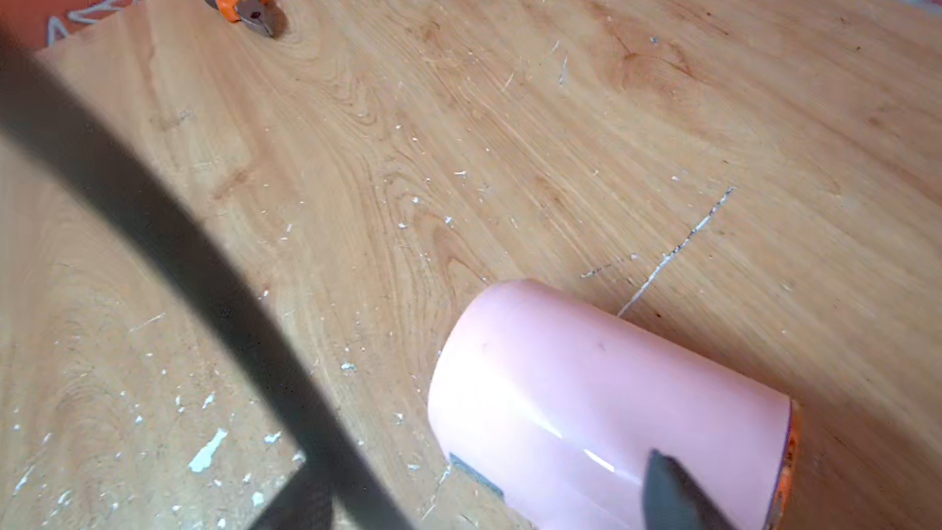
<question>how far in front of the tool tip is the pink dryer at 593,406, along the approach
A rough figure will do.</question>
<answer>Approx. 6 cm</answer>
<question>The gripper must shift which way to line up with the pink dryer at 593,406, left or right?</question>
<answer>Right</answer>
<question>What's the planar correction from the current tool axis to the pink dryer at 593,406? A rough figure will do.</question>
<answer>Right: 3 cm / down: 4 cm</answer>
